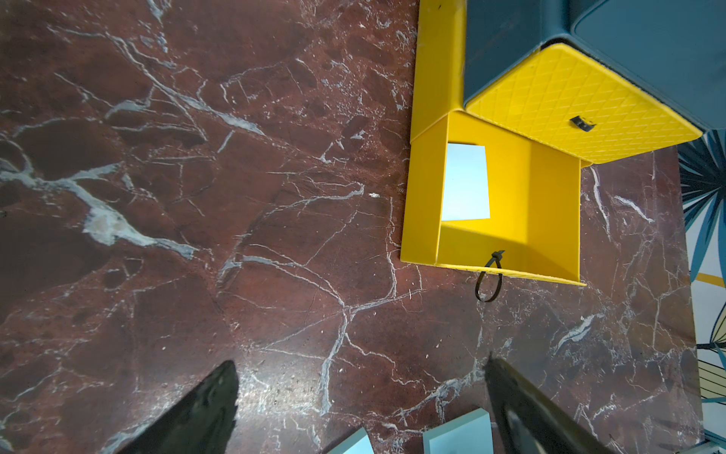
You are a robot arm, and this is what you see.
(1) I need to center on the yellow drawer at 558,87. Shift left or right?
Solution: The yellow drawer at 558,87? right.
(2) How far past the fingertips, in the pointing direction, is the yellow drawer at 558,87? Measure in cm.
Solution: 13 centimeters more.
